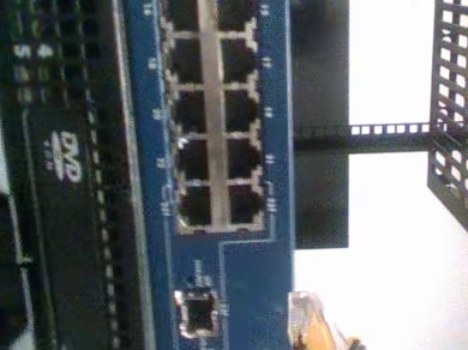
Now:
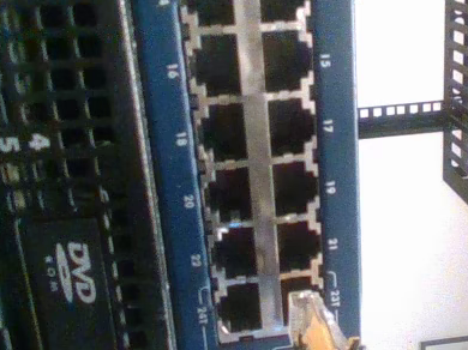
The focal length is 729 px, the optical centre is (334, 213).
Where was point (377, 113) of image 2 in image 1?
[378, 130]
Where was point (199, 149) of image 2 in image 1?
[166, 72]
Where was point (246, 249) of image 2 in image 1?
[201, 157]
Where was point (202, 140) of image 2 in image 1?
[169, 66]
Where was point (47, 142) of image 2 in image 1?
[50, 51]
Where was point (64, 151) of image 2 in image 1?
[62, 59]
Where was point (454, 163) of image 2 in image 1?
[438, 171]
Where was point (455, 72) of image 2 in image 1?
[441, 86]
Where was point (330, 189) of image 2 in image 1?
[267, 113]
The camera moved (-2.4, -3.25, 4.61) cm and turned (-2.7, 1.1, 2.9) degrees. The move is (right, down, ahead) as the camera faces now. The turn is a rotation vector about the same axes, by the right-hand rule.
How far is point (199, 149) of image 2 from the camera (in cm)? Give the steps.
Same point in image 1: (166, 72)
Lens distortion: small
Corrected for the turn = (166, 72) rotated by (2.7, -1.1, -2.9) degrees = (142, 44)
Parallax in y = 44 - 149 = -105 px
Pixels from centre = 44 - 213 = -169 px
Depth = (focal length * move down - pixels from centre * move ahead) / parallax = (729 * (-3.25) - (-169) * 4.61) / (-105) = (-2369.25 - (-779.09)) / (-105) = -1590.16 / (-105) = 15.1 cm
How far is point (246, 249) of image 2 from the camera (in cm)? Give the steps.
Same point in image 1: (201, 157)
Lens distortion: small
Corrected for the turn = (201, 157) rotated by (2.7, -1.1, -2.9) degrees = (182, 129)
Parallax in y = 129 - 249 = -120 px
Pixels from centre = 129 - 213 = -84 px
Depth = (focal length * move down - pixels from centre * move ahead) / parallax = (729 * (-3.25) - (-84) * 4.61) / (-120) = (-2369.25 - (-387.24)) / (-120) = -1982.01 / (-120) = 16.5 cm
